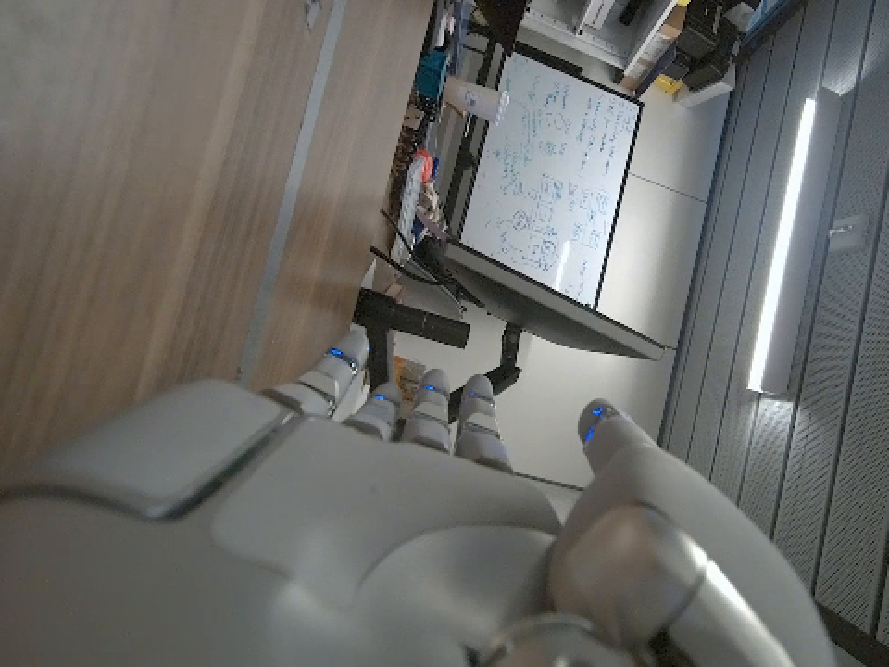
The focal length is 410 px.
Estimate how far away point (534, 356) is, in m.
2.370
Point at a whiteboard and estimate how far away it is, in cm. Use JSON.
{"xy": [545, 195], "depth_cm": 211.7}
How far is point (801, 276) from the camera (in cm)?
171.7
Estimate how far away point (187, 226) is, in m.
0.161
